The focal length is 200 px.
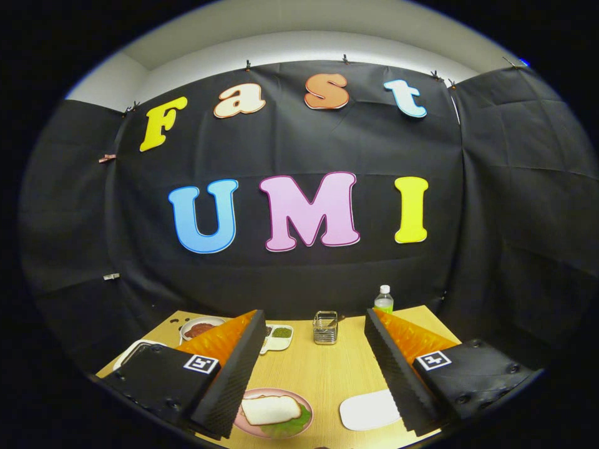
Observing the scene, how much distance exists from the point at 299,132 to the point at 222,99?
45.3 centimetres

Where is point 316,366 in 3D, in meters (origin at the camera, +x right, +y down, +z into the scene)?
(0.038, 0.469, 0.451)

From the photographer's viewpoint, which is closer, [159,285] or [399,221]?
[399,221]

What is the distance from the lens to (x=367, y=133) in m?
0.73

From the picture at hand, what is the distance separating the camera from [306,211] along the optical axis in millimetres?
761

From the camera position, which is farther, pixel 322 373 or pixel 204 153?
pixel 204 153

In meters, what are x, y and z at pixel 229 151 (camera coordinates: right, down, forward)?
(-0.292, -0.342, 0.759)

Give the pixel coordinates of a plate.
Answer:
(251,430)

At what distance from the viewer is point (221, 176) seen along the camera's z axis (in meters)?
0.77

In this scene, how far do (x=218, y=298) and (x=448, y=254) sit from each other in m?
1.08

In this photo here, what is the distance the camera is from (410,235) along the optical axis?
0.76 metres

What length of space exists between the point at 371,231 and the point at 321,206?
22.4cm

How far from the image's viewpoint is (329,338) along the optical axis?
55.1 centimetres

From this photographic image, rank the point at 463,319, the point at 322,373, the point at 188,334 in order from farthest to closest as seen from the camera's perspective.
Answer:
the point at 463,319
the point at 188,334
the point at 322,373

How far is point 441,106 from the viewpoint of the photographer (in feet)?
2.29

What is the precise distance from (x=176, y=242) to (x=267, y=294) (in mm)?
481

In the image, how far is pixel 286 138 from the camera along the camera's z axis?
2.440 ft

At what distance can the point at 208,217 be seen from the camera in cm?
78.2
